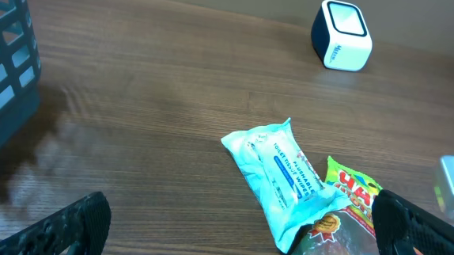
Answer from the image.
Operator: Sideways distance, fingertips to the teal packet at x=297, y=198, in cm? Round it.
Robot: right 5
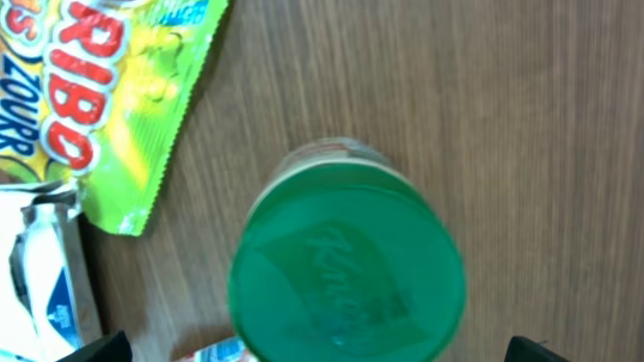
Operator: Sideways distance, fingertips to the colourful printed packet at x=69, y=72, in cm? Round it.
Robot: left 10
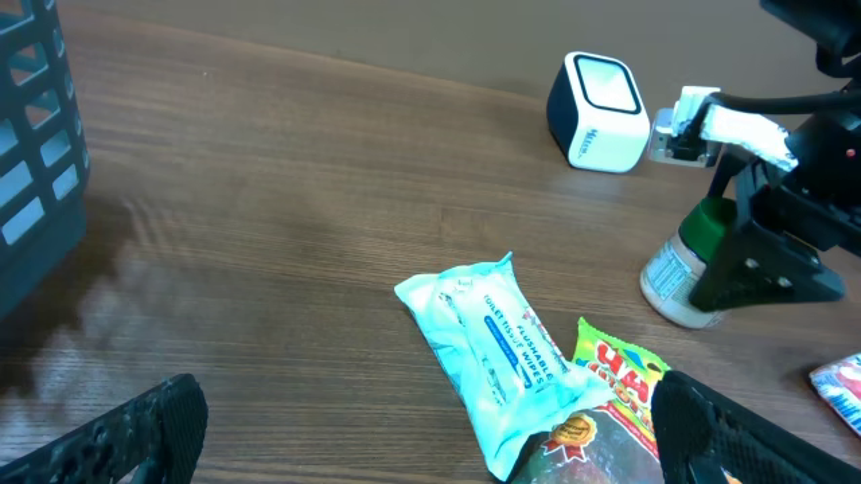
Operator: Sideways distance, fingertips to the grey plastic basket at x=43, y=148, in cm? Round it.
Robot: left 19
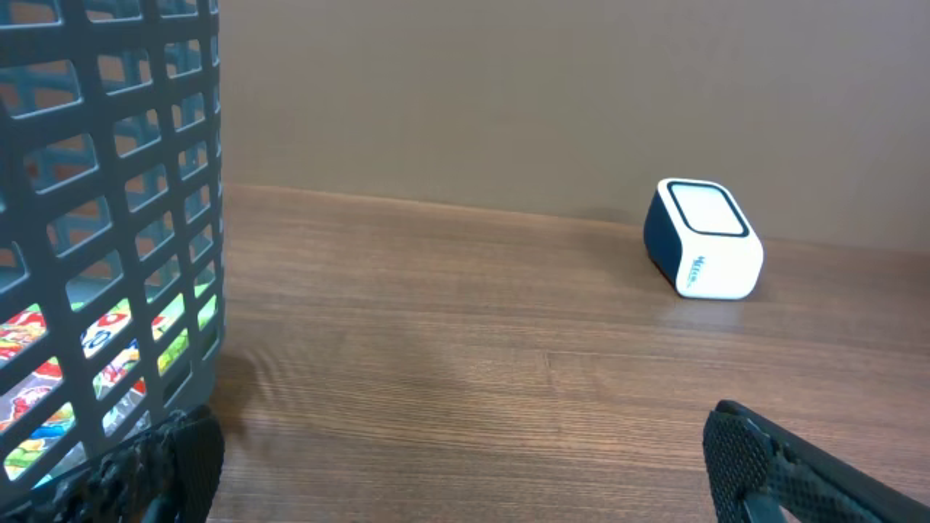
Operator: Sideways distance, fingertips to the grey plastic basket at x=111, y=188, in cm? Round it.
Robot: left 13
